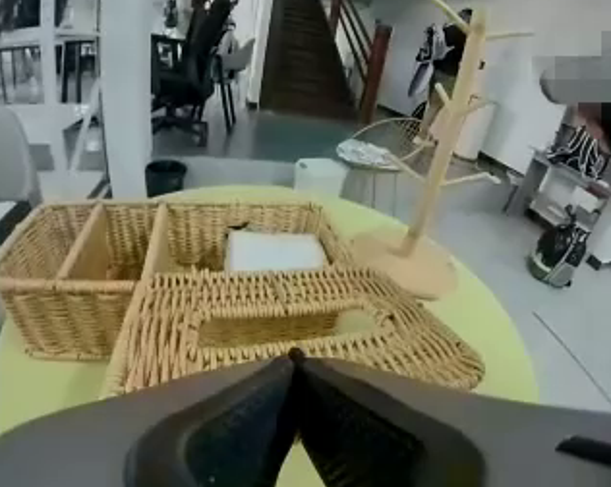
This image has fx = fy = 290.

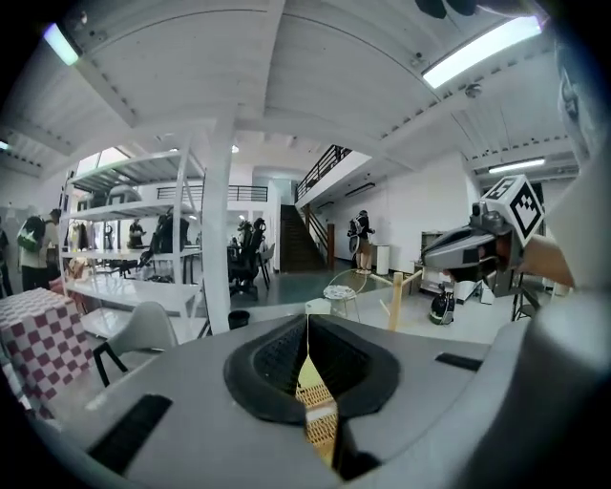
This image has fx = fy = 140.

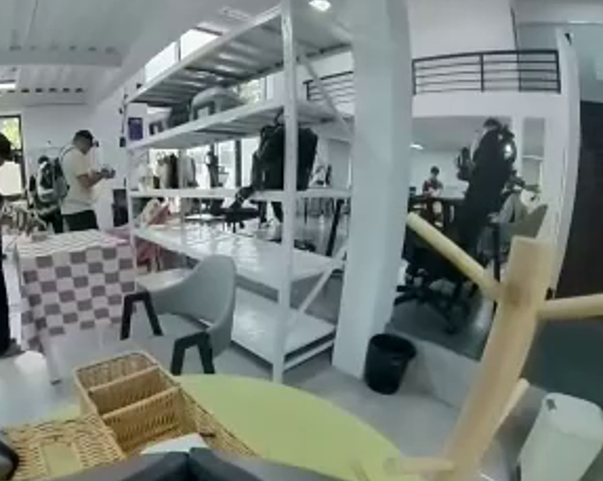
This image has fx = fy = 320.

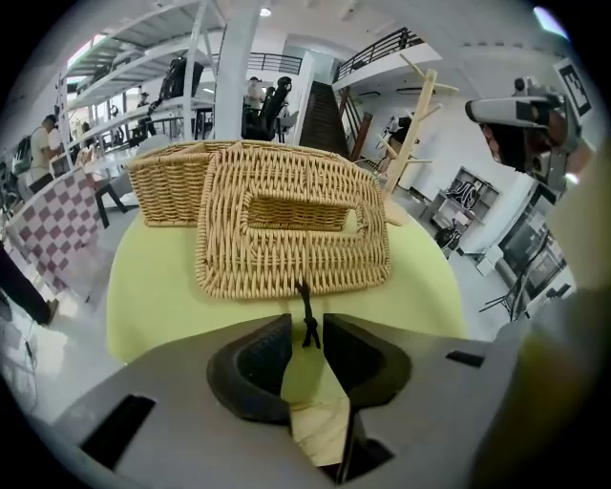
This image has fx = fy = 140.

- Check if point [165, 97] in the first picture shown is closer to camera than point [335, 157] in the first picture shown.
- Yes.
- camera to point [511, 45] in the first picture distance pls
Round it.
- Depth: 2.5m.
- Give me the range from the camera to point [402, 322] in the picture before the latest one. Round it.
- The depth is 1.9m.
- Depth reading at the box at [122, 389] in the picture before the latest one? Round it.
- It's roughly 0.4m from the lens.
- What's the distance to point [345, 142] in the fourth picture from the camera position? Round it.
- Estimated at 3.4m.
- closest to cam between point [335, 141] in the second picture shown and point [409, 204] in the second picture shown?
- The nearer one is point [335, 141] in the second picture shown.
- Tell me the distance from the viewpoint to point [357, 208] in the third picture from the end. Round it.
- Around 4.5m.
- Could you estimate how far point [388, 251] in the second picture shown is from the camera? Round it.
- About 3.1m from the camera.
